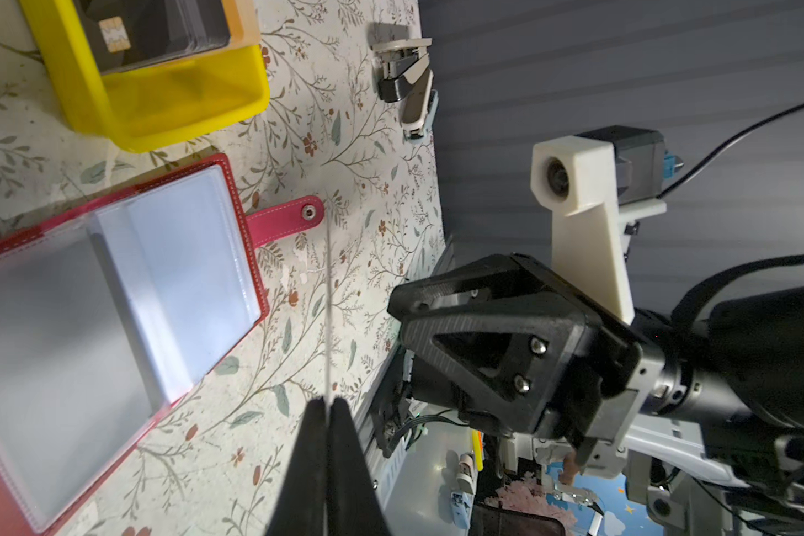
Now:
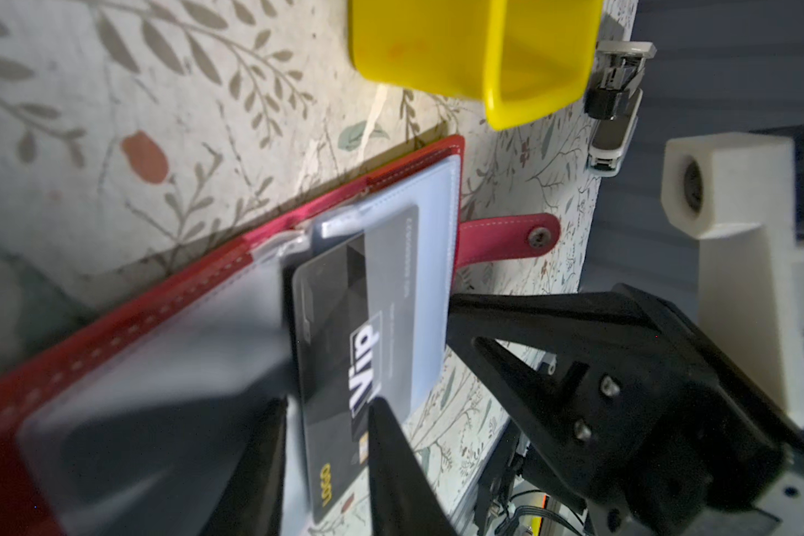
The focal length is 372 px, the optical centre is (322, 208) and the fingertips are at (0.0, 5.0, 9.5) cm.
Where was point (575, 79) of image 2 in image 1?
[259, 98]
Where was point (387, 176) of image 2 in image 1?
[127, 193]
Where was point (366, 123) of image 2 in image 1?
[105, 162]
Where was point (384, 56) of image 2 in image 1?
[82, 122]
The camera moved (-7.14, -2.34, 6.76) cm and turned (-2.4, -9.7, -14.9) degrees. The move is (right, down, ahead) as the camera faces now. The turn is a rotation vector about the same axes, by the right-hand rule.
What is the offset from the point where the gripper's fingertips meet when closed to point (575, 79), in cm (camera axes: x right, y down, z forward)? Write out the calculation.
In image 1: (259, 98)
Lens distortion: small
Without the rotation = (259, 98) rotated by (2.4, 9.7, 14.9) degrees = (354, 77)
Shift in x = 354 − 575 = -221 px
Pixels from centre = 354 − 322 = 32 px
Depth = (focal length × move right − pixels from centre × move ahead) ÷ shift = (372 × (-7.14) − 32 × 6.76) ÷ (-221) = (-2656.08 − 216.32) ÷ (-221) = -2872.4 ÷ (-221) = 13.0 cm
Right of the camera ≈ 8.9 cm
Down from the camera ≈ -4.2 cm
Offset = (right, down, depth) − fingertips = (8.9, -4.2, 13.0) − (0.0, 5.0, 9.5) = (8.9, -9.2, 3.5) cm
Between the fingers? no
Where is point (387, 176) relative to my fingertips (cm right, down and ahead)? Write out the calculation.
In image 1: (127, 193)
Lens distortion: small
Without the rotation = (127, 193) rotated by (2.4, 9.7, 14.9) degrees = (211, 140)
Shift in x = 211 − 387 = -176 px
Pixels from centre = 211 − 322 = -111 px
Depth = (focal length × move right − pixels from centre × move ahead) ÷ shift = (372 × (-7.14) − (-111) × 6.76) ÷ (-176) = (-2656.08 − (-750.36)) ÷ (-176) = -1905.72 ÷ (-176) = 10.8 cm
Right of the camera = (x − centre x) × depth ÷ focal length = (387 − 322) × 10.8 ÷ 372 = 1.9 cm
Down from the camera = (y − centre y) × depth ÷ focal length = (176 − 208) × 10.8 ÷ 372 = -0.9 cm
Offset = (right, down, depth) − fingertips = (1.9, -0.9, 10.8) − (0.0, 5.0, 9.5) = (1.9, -5.9, 1.3) cm
Between the fingers? no
